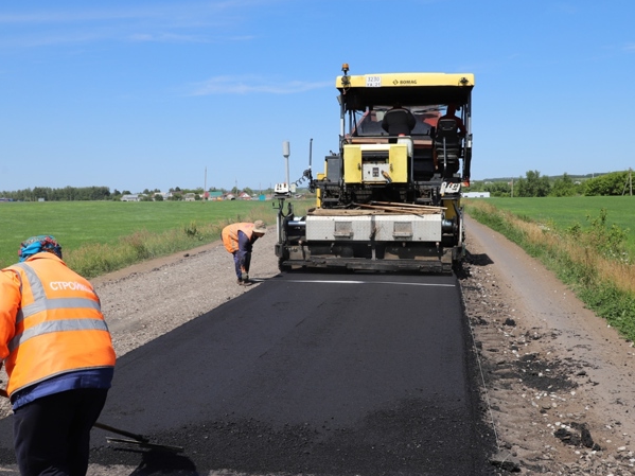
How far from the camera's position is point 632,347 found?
7.70 meters

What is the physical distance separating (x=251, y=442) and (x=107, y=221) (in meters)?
45.4

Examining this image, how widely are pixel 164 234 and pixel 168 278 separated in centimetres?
1144

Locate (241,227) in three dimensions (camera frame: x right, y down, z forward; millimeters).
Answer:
(-1272, -174, 11889)

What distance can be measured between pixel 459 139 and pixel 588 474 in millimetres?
9691

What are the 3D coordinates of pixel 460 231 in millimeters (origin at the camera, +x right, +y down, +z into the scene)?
(2511, -111, 12343)

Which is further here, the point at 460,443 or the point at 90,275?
the point at 90,275

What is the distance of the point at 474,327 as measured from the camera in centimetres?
894

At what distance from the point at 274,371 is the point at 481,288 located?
22.1ft

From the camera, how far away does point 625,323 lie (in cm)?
855

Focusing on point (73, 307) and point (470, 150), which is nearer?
point (73, 307)

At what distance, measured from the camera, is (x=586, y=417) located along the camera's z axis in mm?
5370

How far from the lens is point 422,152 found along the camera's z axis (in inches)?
527

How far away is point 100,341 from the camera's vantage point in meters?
3.44

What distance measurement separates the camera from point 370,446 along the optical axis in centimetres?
450

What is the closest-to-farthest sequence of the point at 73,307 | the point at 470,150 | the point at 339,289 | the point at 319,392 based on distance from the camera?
1. the point at 73,307
2. the point at 319,392
3. the point at 339,289
4. the point at 470,150

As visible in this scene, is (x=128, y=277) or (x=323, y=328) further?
(x=128, y=277)

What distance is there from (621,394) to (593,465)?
1.78 metres

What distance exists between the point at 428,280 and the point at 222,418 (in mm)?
7171

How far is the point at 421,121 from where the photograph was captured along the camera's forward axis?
44.7ft

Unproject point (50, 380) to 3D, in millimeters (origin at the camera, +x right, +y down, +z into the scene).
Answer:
(-1212, 646, 3233)

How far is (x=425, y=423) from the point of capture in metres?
4.92

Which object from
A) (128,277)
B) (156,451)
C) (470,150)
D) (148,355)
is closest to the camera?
(156,451)
